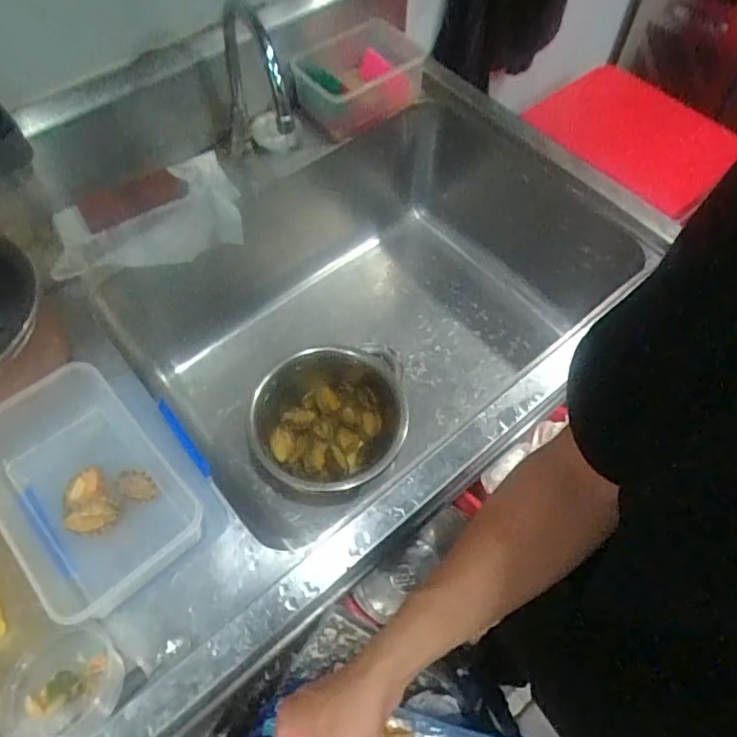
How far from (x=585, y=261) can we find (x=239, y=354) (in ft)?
2.115

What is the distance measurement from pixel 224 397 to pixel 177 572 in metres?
0.449

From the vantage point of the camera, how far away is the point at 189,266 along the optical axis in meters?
0.920

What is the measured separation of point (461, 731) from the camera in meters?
0.784

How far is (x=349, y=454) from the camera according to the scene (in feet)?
3.104

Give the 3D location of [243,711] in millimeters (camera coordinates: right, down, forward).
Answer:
(-178, 488, 803)

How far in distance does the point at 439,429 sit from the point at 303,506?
0.890ft

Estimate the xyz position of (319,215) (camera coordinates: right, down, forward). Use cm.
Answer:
(-10.0, -31.1, 115.0)

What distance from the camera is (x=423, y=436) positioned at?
100.0 centimetres

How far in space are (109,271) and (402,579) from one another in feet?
2.986

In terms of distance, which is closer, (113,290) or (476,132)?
(113,290)

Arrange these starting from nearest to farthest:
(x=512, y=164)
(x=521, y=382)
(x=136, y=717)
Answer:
1. (x=136, y=717)
2. (x=521, y=382)
3. (x=512, y=164)

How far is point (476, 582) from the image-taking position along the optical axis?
1.427ft

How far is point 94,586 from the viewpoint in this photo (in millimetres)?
602

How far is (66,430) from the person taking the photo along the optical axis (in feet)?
2.144

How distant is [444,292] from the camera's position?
114.1 centimetres

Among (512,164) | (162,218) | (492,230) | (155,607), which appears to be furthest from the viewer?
(492,230)

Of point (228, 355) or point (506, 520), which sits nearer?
point (506, 520)

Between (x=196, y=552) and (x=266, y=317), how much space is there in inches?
21.64

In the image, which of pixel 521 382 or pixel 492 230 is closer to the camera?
pixel 521 382

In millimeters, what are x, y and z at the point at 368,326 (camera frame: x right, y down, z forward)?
(-1, -86, 1144)

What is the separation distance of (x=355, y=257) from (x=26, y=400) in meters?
0.670

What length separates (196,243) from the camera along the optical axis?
2.933ft
